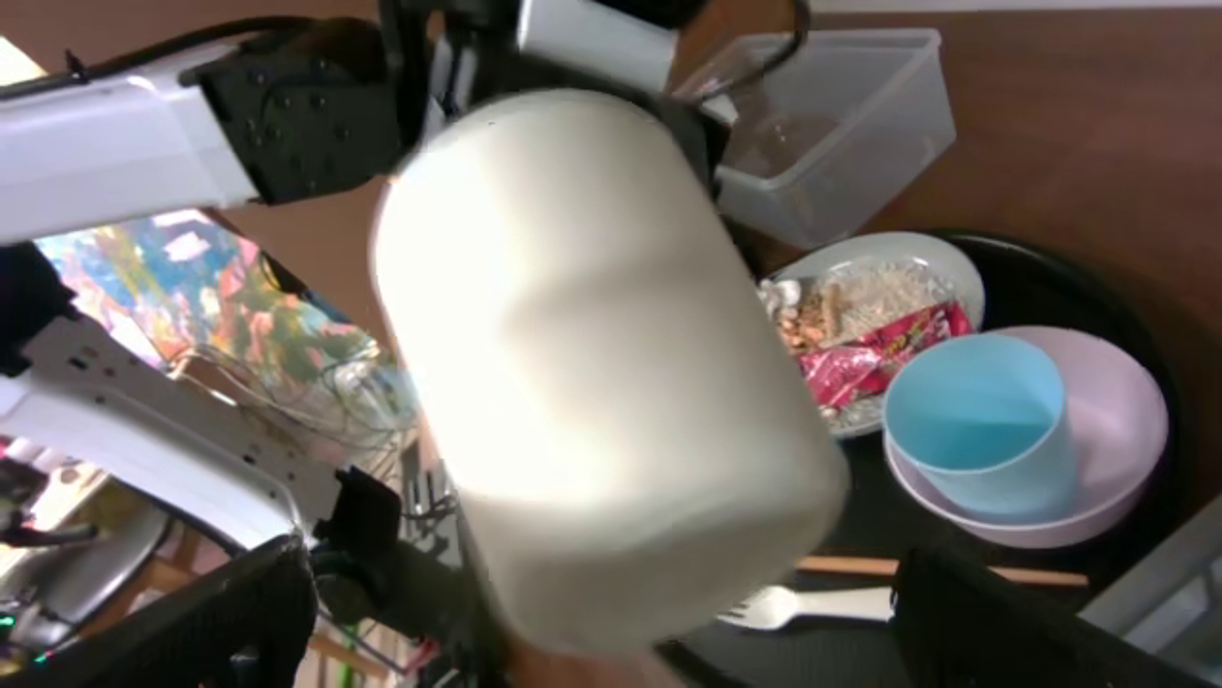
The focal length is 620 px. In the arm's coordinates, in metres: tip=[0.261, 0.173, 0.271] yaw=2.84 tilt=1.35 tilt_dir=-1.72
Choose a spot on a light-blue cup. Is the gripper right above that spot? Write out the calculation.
Light-blue cup: pixel (974, 421)
Going straight down, the gripper lands at: (604, 571)
Error right in the image ≈ 0.074 m
Error up in the image ≈ 0.162 m
Image right, in the arm's axes = (cos(yaw), sin(yaw)) = (cos(2.84), sin(2.84)) = (-0.955, 0.297)
Image up, in the arm's axes = (-sin(yaw), cos(yaw)) = (-0.297, -0.955)
Move = error right × image right + error up × image up = 0.074 × (-0.955, 0.297) + 0.162 × (-0.297, -0.955) = (-0.119, -0.133) m
Target = tip + move = (0.261, 0.173) + (-0.119, -0.133) = (0.142, 0.040) m
Distance to move = √((-0.119)² + (-0.133)²) = 0.178 m
Lined up (within 0.02 m)? 0.178 ≥ 0.02, so no
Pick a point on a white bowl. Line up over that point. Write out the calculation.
White bowl: pixel (1106, 413)
Going straight down, the gripper lands at: (604, 571)
Error right in the image ≈ 0.130 m
Error up in the image ≈ 0.163 m
Image right, in the arm's axes = (cos(yaw), sin(yaw)) = (cos(2.84), sin(2.84)) = (-0.955, 0.297)
Image up, in the arm's axes = (-sin(yaw), cos(yaw)) = (-0.297, -0.955)
Move = error right × image right + error up × image up = 0.130 × (-0.955, 0.297) + 0.163 × (-0.297, -0.955) = (-0.173, -0.117) m
Target = tip + move = (0.261, 0.173) + (-0.173, -0.117) = (0.088, 0.056) m
Distance to move = √((-0.173)² + (-0.117)²) = 0.209 m
Lined up before moving (within 0.02 m)? 0.209 ≥ 0.02, so no
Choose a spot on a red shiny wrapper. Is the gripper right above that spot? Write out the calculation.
Red shiny wrapper: pixel (879, 354)
Going straight down, the gripper lands at: (604, 571)
Error right in the image ≈ 0.047 m
Error up in the image ≈ 0.257 m
Image right, in the arm's axes = (cos(yaw), sin(yaw)) = (cos(2.84), sin(2.84)) = (-0.955, 0.297)
Image up, in the arm's axes = (-sin(yaw), cos(yaw)) = (-0.297, -0.955)
Move = error right × image right + error up × image up = 0.047 × (-0.955, 0.297) + 0.257 × (-0.297, -0.955) = (-0.121, -0.231) m
Target = tip + move = (0.261, 0.173) + (-0.121, -0.231) = (0.140, -0.058) m
Distance to move = √((-0.121)² + (-0.231)²) = 0.261 m
Lined up (within 0.02 m)? 0.261 ≥ 0.02, so no
